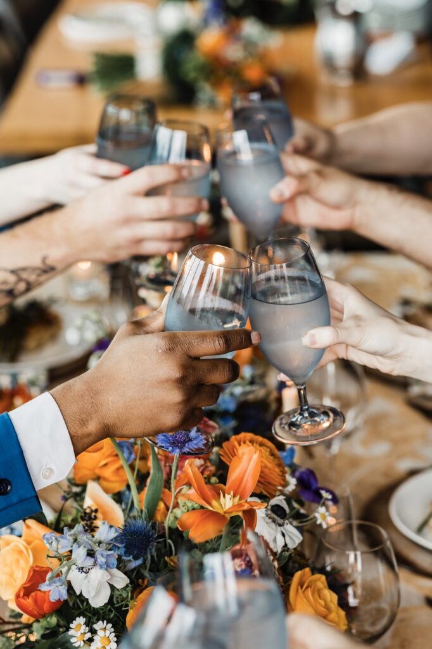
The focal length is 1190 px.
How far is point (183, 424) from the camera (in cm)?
96.9
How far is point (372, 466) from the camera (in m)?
1.24
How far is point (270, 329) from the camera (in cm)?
100.4
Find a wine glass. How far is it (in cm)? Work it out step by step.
Location: (209, 300)
Edge pixels: (185, 454), (218, 246)
Size in the image = sqrt((218 - 185)^2 + (454 - 246)^2) = 211 px
True size ≈ 17.0 cm
Distance from the camera = focal length * true size / size in the image = 1190 * 17.0 / 211 = 95.9 cm
